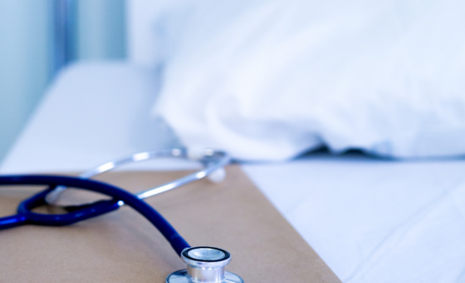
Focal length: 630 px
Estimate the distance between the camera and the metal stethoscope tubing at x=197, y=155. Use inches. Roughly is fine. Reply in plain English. Seen from the camera, the metal stethoscope tubing at x=197, y=155 lies at a depth of 22 in.
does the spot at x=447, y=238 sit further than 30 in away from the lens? No.
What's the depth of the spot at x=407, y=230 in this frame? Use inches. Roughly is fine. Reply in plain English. Relative to the camera, the spot at x=407, y=230 sits at a depth of 17 in.
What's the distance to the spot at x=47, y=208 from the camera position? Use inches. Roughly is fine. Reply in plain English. The z-distance from the camera to the spot at x=47, y=208 is 19 in.
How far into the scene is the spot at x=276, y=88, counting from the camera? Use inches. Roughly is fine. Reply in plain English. The spot at x=276, y=88 has a depth from the camera of 23 in.
